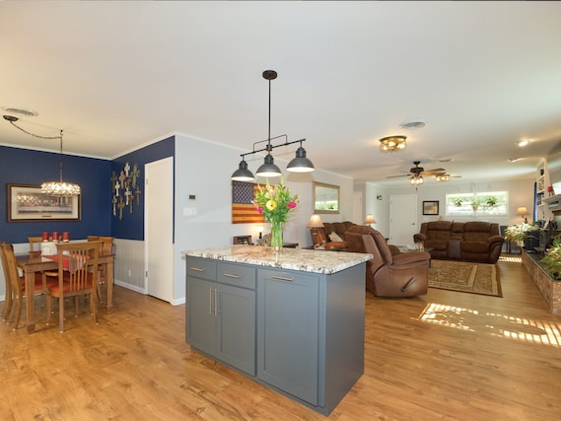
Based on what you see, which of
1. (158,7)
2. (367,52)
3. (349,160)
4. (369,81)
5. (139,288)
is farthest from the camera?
(349,160)

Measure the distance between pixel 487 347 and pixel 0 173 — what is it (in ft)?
22.1

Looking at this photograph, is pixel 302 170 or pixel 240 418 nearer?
pixel 240 418

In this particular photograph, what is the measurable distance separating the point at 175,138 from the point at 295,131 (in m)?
1.68

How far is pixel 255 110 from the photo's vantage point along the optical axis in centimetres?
308

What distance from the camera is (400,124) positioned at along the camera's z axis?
11.6 feet

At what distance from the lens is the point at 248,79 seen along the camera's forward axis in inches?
92.5

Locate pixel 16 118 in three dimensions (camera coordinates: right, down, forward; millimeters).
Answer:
(-3073, -1066, 3285)

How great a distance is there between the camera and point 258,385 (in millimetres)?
2064

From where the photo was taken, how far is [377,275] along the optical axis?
159 inches

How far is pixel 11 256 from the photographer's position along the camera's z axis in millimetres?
3096

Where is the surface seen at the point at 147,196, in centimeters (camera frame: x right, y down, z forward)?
(-210, -22, 443)

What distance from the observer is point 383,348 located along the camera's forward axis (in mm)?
2604

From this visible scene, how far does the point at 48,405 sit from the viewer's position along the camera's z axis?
1868 millimetres

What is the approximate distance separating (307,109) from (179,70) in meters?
1.37

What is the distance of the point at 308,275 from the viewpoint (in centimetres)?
176

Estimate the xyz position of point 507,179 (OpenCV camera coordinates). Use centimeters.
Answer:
(719, -97, 880)

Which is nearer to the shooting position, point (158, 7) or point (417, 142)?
point (158, 7)

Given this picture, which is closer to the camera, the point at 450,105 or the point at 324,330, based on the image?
the point at 324,330

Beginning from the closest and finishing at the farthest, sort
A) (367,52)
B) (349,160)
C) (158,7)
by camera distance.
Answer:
(158,7) → (367,52) → (349,160)

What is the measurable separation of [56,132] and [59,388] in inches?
131

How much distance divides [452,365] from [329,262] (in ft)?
4.91

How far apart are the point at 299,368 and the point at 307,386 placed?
12cm
